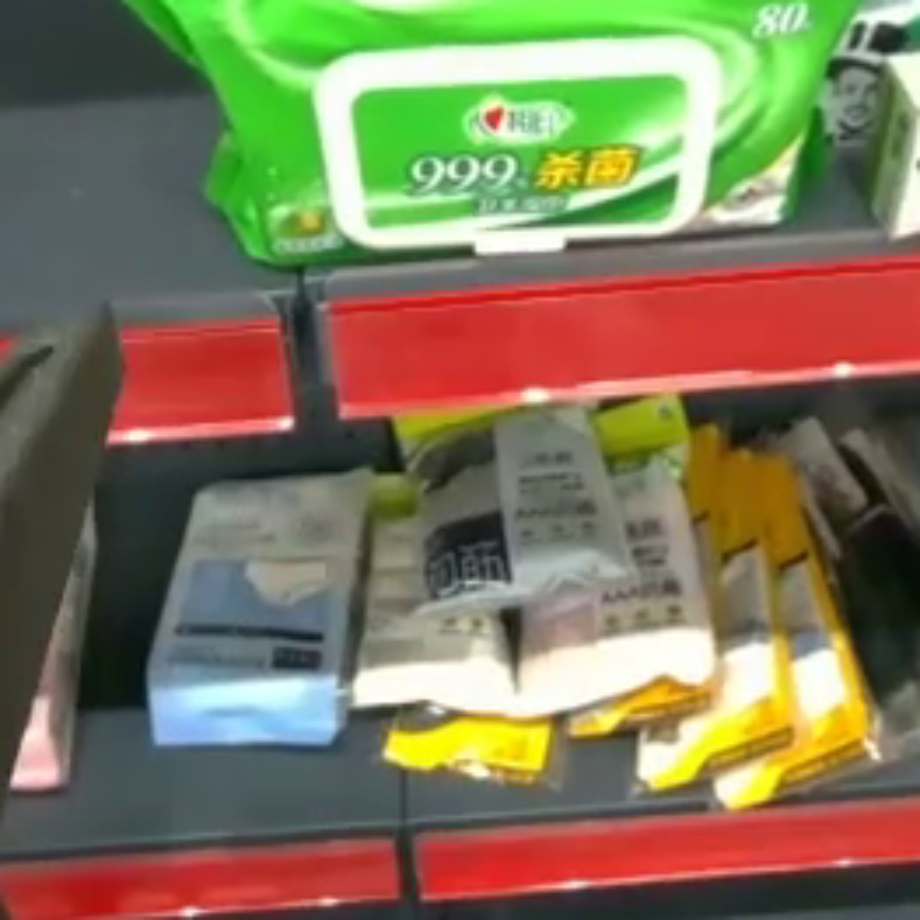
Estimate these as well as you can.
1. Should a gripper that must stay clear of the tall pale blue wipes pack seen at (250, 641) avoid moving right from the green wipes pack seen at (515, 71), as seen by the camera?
no
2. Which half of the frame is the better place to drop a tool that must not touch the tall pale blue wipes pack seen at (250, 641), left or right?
right
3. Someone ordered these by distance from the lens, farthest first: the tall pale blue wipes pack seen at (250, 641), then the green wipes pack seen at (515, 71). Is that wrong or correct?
correct
